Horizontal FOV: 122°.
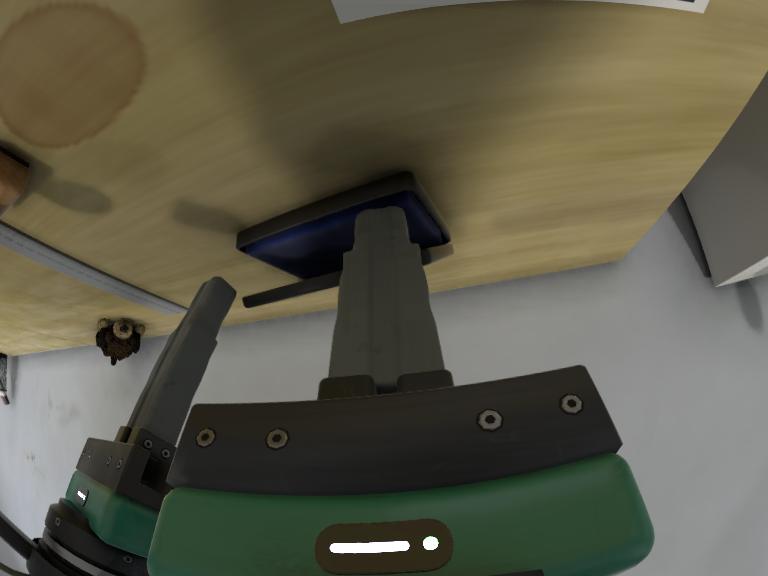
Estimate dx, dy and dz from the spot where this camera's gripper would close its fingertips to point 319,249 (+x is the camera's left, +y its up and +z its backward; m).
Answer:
(0.036, -0.007, -0.037)

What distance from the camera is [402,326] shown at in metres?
0.093

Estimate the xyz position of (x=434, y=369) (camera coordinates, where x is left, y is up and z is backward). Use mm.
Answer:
(-11, -18, -80)

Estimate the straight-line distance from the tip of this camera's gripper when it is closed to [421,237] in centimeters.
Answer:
4.1

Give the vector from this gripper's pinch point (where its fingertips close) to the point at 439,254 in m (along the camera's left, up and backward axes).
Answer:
(-0.028, -0.013, -0.008)

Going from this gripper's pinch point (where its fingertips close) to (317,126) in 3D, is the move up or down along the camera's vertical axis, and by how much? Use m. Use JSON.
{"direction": "up", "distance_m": 0.032}

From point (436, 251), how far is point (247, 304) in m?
0.106

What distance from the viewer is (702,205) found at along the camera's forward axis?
0.886 ft

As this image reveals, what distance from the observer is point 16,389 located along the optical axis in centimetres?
56.8

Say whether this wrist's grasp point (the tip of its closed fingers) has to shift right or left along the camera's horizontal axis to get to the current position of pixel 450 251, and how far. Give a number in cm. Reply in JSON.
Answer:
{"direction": "right", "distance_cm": 3.9}

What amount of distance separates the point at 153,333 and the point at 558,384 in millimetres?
509

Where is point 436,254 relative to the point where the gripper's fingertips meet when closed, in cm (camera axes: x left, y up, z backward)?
(-2.5, -1.4, -0.2)

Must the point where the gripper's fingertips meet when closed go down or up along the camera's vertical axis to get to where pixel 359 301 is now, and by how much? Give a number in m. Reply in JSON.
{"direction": "down", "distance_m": 0.033}

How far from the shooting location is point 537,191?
0.610ft

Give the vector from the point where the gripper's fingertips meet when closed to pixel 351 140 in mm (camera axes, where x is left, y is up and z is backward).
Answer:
(12, 30, 28)

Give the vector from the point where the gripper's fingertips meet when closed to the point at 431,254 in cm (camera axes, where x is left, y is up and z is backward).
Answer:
(-2.2, -1.5, 0.8)

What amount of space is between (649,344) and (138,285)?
475 mm

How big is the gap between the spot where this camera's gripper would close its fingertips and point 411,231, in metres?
0.031

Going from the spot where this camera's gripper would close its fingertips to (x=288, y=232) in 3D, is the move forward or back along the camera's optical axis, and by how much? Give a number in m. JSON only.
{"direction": "forward", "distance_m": 0.020}

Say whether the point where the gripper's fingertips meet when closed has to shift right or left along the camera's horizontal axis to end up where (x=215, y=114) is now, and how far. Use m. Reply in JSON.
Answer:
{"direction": "left", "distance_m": 0.060}
